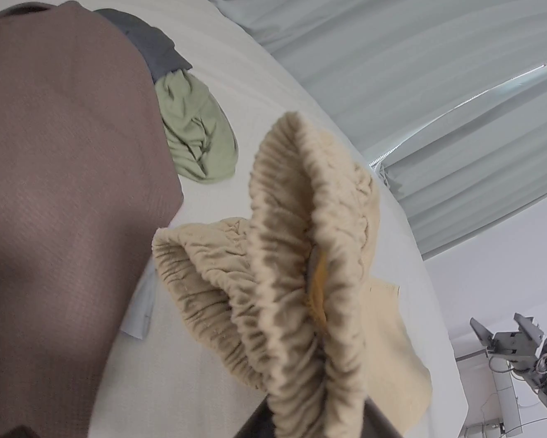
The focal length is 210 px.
[INFO] the surface at (473, 393) depth (from camera) (centimeters): 116.1
[INFO] viewer distance to the surface at (427, 123) (centimeters): 103.8
[INFO] the surface at (193, 202) camera distance (centimeters): 19.9
[INFO] viewer distance to the surface at (421, 430) (centimeters): 21.8
[INFO] true distance the surface at (455, 280) to the surface at (193, 202) (centimeters): 233.1
[INFO] the surface at (455, 280) vs the surface at (266, 85) farther: surface at (455, 280)
[INFO] the surface at (440, 228) z-depth (centimeters): 157.7
